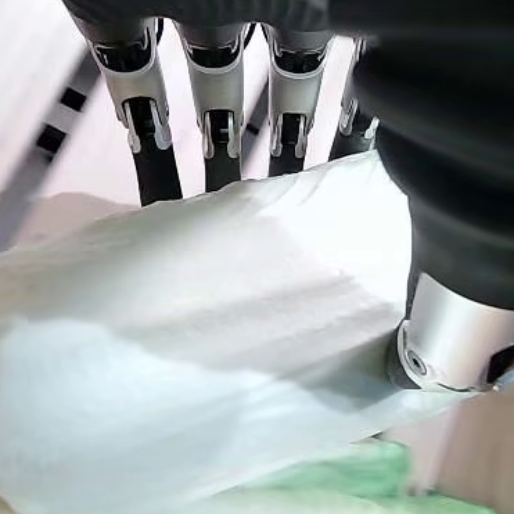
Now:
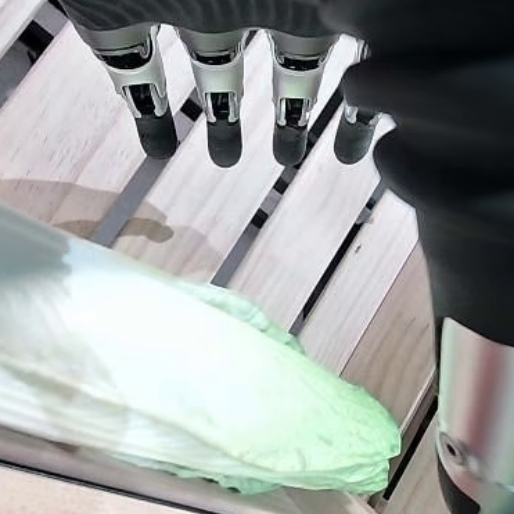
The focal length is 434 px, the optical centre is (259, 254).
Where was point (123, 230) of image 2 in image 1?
hidden
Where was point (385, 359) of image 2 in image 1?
[479, 449]
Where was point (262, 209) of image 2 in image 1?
hidden
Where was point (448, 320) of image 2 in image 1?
on the gripper
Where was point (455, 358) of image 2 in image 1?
on the gripper
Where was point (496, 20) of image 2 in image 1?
on the gripper
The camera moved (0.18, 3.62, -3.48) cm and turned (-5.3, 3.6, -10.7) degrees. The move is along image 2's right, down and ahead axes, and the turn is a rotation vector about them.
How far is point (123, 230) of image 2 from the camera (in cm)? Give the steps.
Match in image 1: hidden, so can't triangulate
Estimated depth ~ 23.1 cm
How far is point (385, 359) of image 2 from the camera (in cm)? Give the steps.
Match in image 1: (479, 449)
Lens distortion: small
Without the rotation = (479, 449) rotated by (5.3, -3.6, 10.7) degrees = (405, 430)
Shift in y = 430 - 359 = 71 px
Pixels from centre = 430 - 254 = 176 px
Depth = (focal length * move down - pixels from centre * move ahead) / shift = (434 * 3.62 - 176 * (-3.48)) / 71 = (1571.08 - (-612.48)) / 71 = 2183.56 / 71 = 30.8 cm
